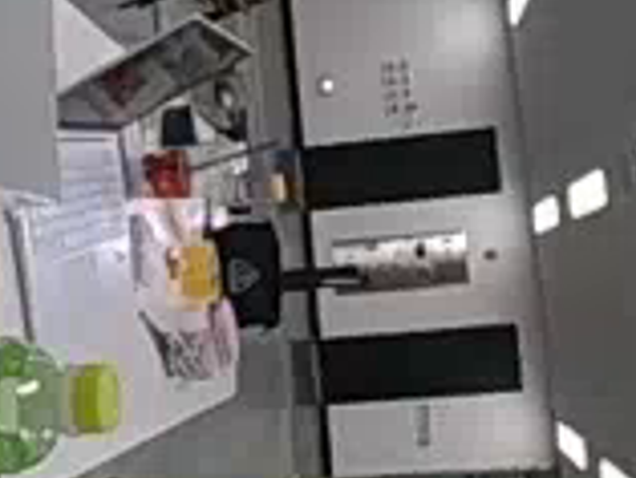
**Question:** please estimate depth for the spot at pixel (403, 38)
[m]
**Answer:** About 7.70 meters

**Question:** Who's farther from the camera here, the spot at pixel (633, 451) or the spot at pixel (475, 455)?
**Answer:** The spot at pixel (475, 455)

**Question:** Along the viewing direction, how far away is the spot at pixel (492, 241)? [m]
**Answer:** About 7.76 meters

